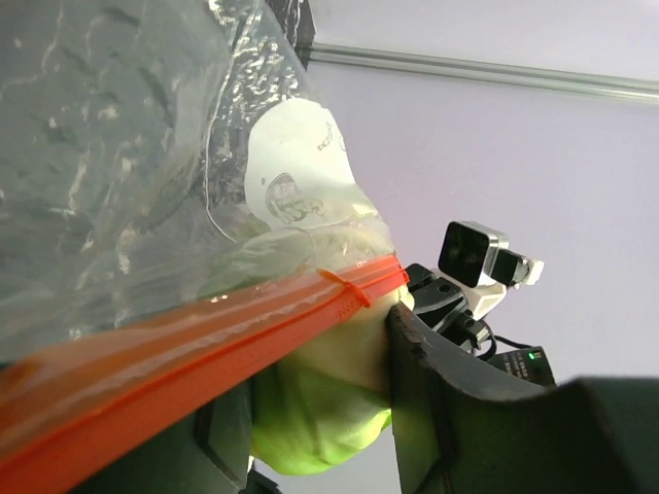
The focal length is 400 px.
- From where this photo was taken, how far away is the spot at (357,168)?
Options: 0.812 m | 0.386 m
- 0.812 m
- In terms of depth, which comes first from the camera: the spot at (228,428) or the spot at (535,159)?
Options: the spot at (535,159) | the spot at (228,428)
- the spot at (228,428)
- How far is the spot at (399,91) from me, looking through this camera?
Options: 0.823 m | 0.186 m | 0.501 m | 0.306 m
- 0.823 m
